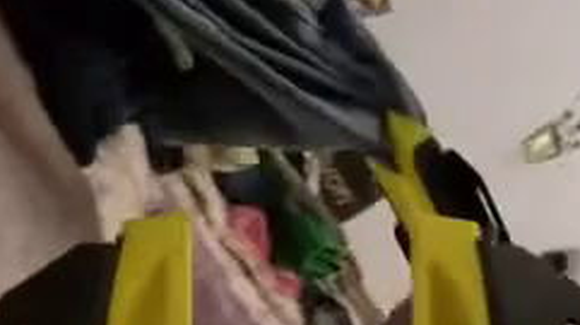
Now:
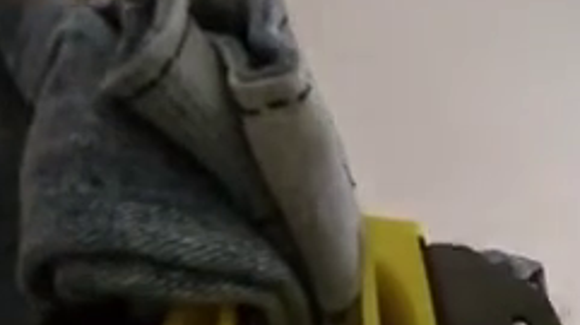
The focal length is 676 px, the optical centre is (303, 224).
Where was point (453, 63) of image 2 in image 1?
out of view
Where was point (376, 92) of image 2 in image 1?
out of view
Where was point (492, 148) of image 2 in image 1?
out of view
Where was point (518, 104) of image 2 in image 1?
out of view
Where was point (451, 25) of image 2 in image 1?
out of view
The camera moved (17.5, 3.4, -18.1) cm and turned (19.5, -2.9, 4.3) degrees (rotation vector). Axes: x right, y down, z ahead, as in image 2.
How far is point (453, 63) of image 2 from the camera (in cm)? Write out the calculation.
Same point in image 1: out of view, so can't triangulate
Estimated depth ~ 289.9 cm
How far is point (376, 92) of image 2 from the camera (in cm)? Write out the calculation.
Same point in image 1: out of view, so can't triangulate
Estimated depth ~ 287.0 cm
